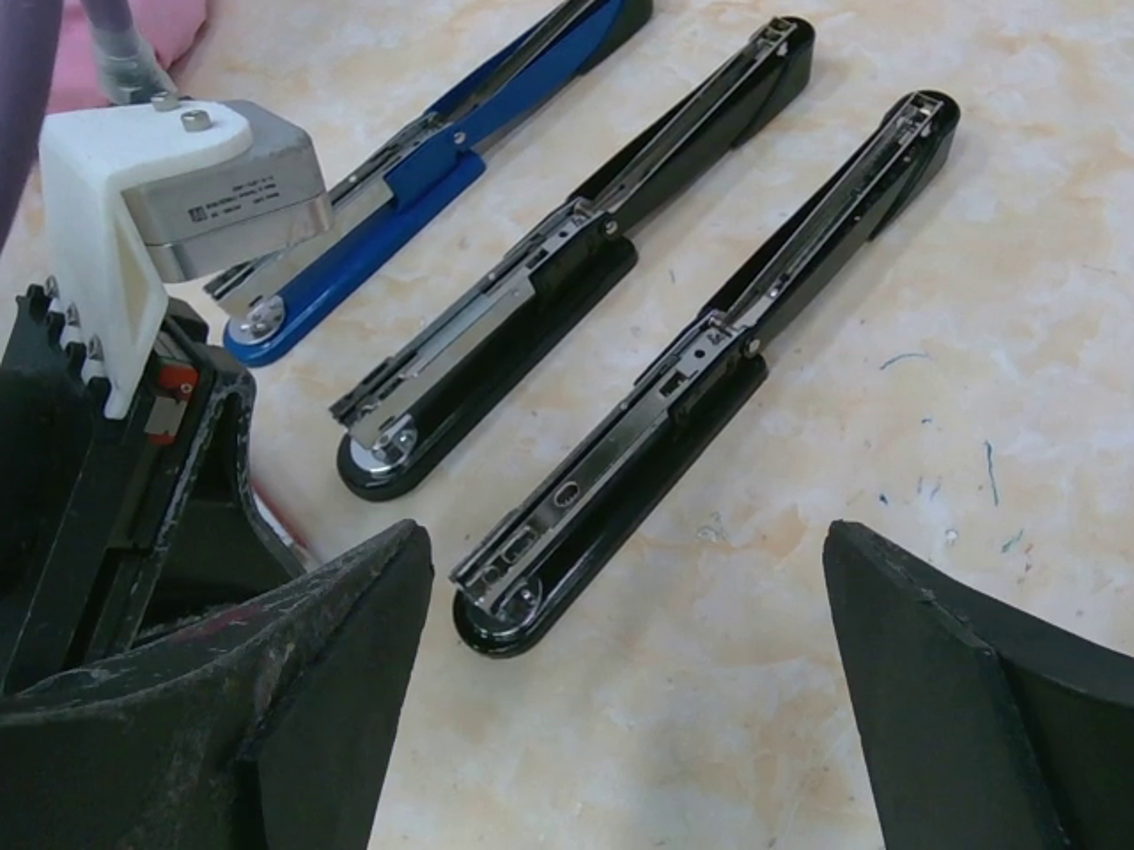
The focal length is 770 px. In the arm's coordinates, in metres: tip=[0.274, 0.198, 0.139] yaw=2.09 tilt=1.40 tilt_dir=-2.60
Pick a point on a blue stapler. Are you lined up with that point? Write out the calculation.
Blue stapler: pixel (279, 291)
Spot straight below the gripper: (705, 680)
Gap right in the image: about -0.190 m
Gap up in the image: about 0.180 m
Image right, in the arm's axes = (cos(yaw), sin(yaw)) = (cos(2.09), sin(2.09)) = (-0.496, 0.868)
Image up, in the arm's axes = (-sin(yaw), cos(yaw)) = (-0.868, -0.496)
Move = gap right * image right + gap up * image up = -0.190 * (-0.496, 0.868) + 0.180 * (-0.868, -0.496) = (-0.062, -0.254) m
Target = tip + move = (0.274, 0.198) + (-0.062, -0.254) = (0.212, -0.056) m
Distance to move = sqrt((-0.062)^2 + (-0.254)^2) = 0.261 m
Lined up (within 0.02 m)? 0.261 >= 0.02, so no
